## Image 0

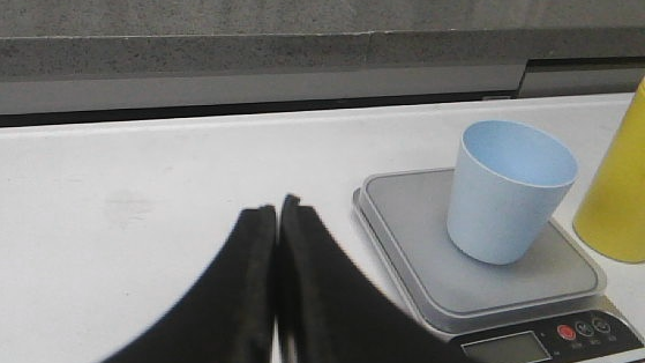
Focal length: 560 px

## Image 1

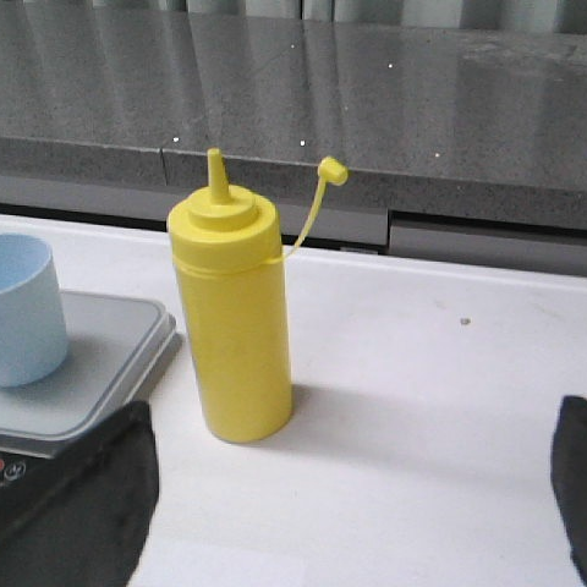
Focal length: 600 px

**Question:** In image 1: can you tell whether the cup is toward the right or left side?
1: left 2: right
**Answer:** 1

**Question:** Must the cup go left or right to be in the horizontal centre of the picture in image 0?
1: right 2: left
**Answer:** 2

